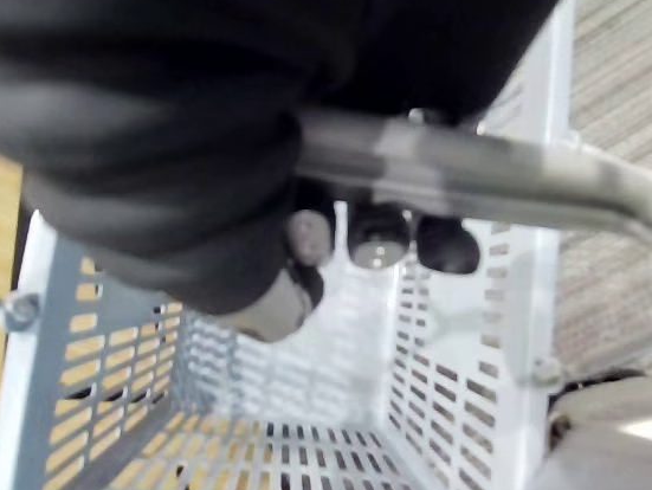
**Question:** what's the real distance point x=470, y=181 to point x=314, y=327
**Answer:** Approximately 298 mm

**Question:** Checking: how far is the grey metal handle at x=475, y=179 from point x=282, y=348?
**Answer:** Approximately 307 mm

**Question:** Any idea how far point x=475, y=487 is from point x=105, y=426?
**Answer:** Approximately 237 mm

